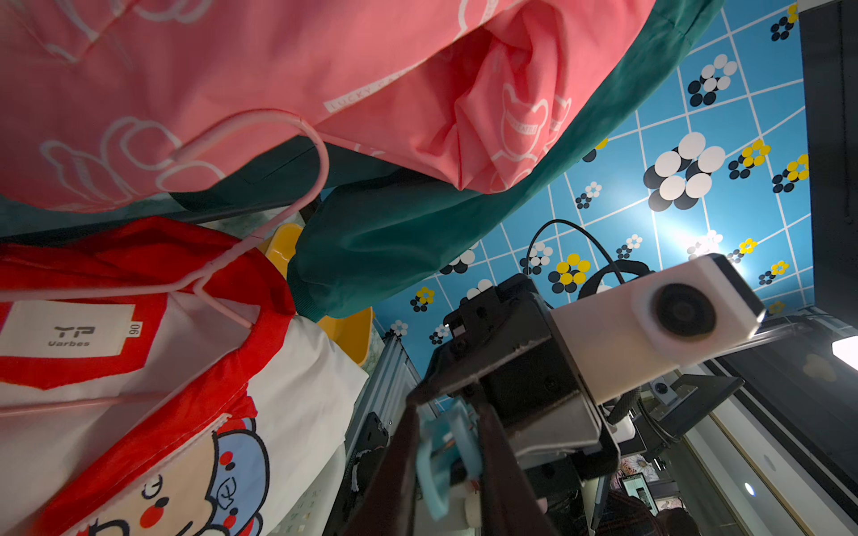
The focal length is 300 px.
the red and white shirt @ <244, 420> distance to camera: 9.5 inches
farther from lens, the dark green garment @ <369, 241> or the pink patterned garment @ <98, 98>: the dark green garment
